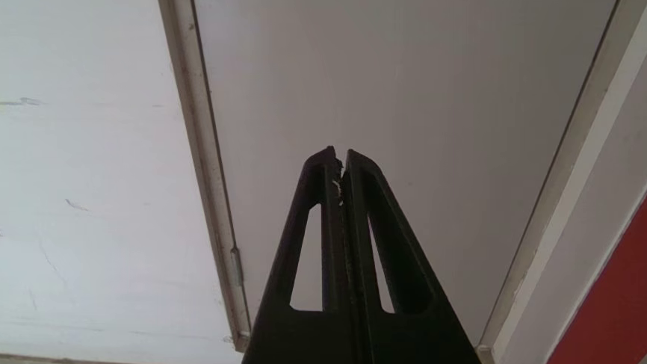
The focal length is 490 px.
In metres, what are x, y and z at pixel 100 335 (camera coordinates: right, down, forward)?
(-0.510, 0.351, 1.080)

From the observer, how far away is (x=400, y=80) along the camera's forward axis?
2.155 ft

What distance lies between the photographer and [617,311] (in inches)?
30.11

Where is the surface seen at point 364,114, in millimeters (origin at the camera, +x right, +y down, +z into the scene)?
(56, -95, 695)

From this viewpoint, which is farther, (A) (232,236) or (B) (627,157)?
(A) (232,236)

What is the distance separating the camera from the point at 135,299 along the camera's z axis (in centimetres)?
97.2

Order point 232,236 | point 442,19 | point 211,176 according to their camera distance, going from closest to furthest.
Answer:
1. point 442,19
2. point 211,176
3. point 232,236

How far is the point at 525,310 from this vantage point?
91.8cm

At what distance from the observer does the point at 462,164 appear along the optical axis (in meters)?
0.743

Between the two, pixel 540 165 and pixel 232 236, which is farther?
pixel 232 236

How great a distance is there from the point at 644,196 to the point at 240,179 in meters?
0.596

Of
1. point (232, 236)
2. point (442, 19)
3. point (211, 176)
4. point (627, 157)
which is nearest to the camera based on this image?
point (442, 19)

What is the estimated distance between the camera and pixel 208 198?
80.5cm

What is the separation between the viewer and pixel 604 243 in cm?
78.3

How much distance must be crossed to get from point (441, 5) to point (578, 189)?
34.9 centimetres

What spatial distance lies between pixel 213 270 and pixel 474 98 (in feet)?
1.795

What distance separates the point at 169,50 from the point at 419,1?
0.313 metres

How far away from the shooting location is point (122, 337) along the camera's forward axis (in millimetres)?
1073

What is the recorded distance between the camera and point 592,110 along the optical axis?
2.199 feet

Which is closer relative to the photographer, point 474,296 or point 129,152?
point 129,152

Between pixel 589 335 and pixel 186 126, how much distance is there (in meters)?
0.748

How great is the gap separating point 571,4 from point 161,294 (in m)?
0.837

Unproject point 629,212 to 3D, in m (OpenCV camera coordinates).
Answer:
(0.447, 0.045, 0.737)
